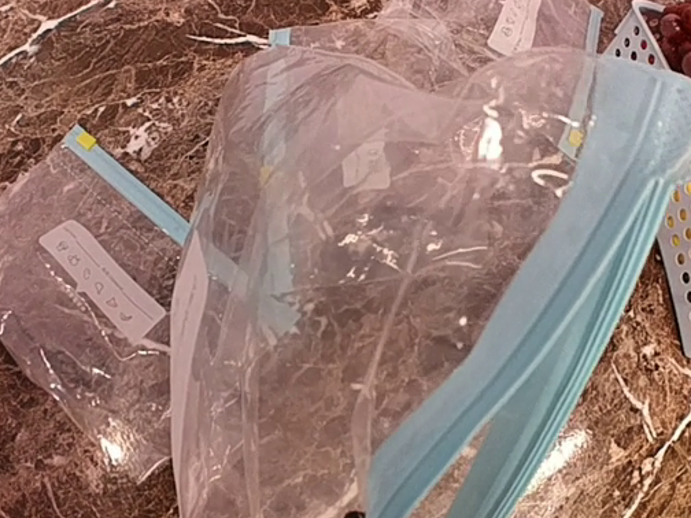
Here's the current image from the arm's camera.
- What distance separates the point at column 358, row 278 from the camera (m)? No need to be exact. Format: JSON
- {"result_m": 0.26}
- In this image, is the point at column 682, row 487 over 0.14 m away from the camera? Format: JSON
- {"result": true}
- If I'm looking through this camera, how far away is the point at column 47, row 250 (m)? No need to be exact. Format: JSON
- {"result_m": 0.25}
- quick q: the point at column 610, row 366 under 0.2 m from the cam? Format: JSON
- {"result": false}
